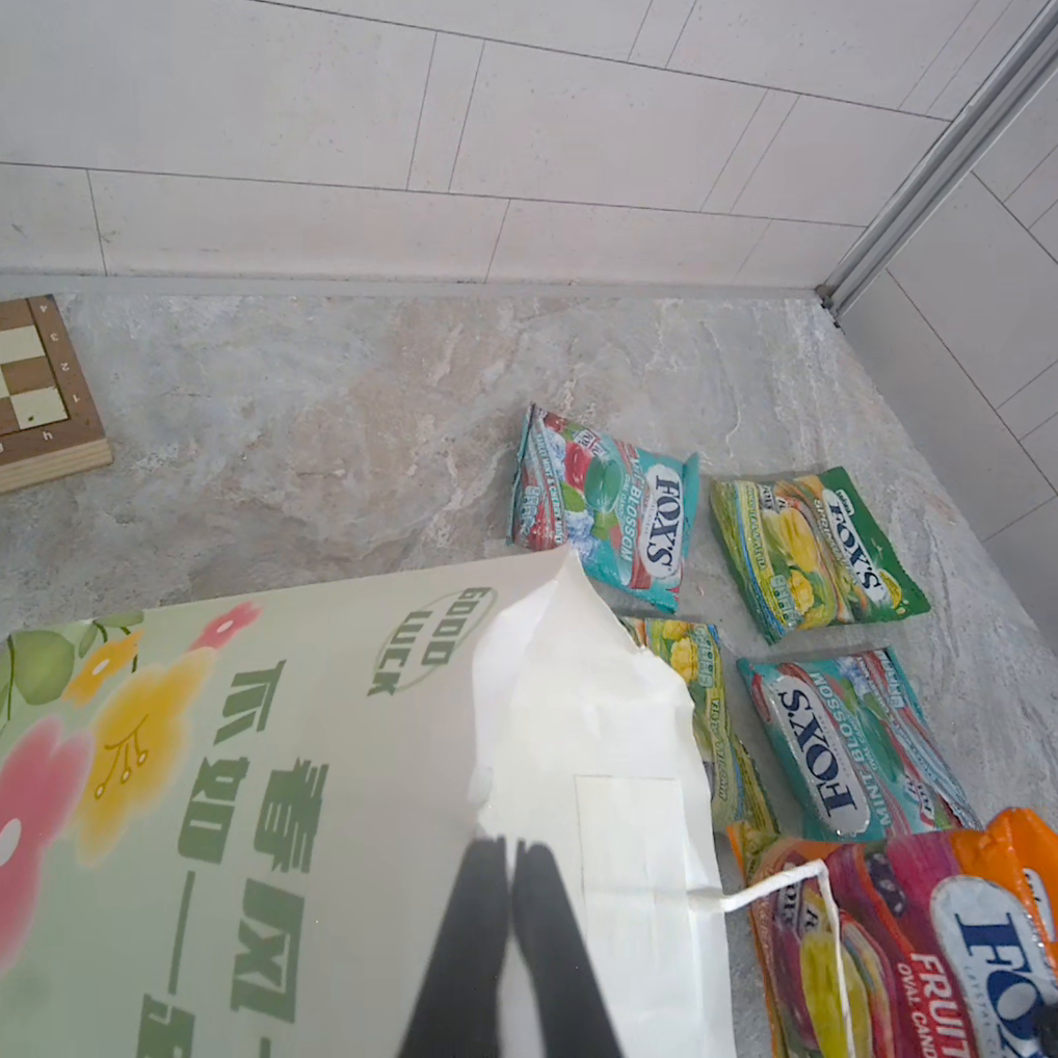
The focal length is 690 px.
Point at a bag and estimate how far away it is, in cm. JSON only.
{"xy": [603, 497], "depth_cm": 55.2}
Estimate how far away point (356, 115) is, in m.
0.53
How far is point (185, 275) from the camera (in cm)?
55.8
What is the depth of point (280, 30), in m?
0.47
